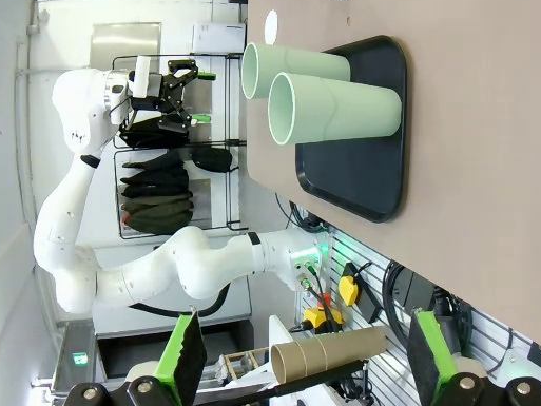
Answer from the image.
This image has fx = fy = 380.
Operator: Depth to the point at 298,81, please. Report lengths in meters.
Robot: Maybe 0.412m.
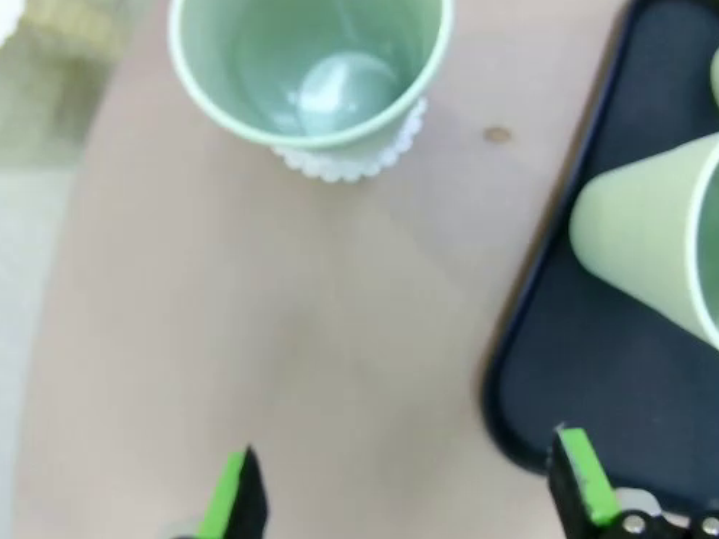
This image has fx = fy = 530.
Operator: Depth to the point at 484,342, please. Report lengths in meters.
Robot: Maybe 0.311m.
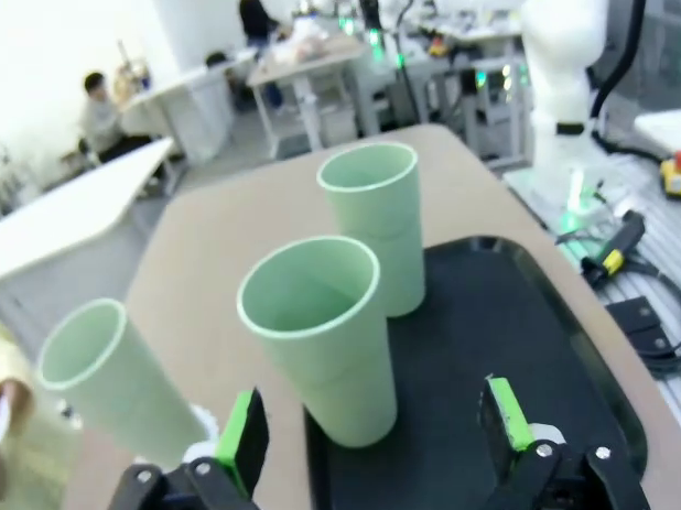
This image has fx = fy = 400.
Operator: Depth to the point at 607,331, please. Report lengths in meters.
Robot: Maybe 0.324m.
